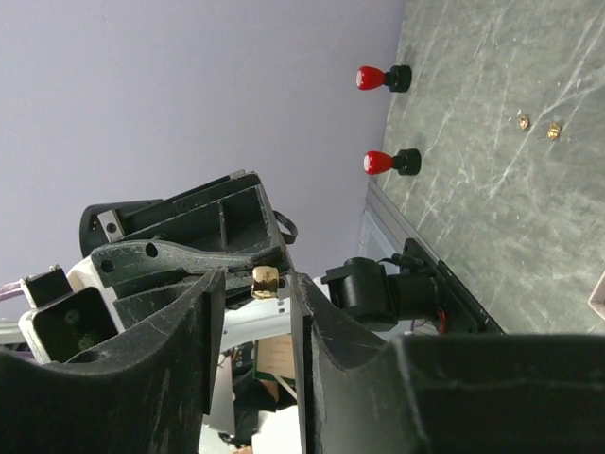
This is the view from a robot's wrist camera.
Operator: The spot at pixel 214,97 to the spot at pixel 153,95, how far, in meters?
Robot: approx 0.098 m
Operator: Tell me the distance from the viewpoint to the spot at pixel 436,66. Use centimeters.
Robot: The camera is 55.9 cm from the spot at pixel 436,66.
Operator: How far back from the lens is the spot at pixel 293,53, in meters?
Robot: Roughly 0.659 m from the viewpoint.
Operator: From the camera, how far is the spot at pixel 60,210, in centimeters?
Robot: Somewhere near 71.2 cm.
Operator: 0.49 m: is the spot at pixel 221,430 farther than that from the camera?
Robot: yes
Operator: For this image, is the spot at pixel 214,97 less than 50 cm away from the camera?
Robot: no
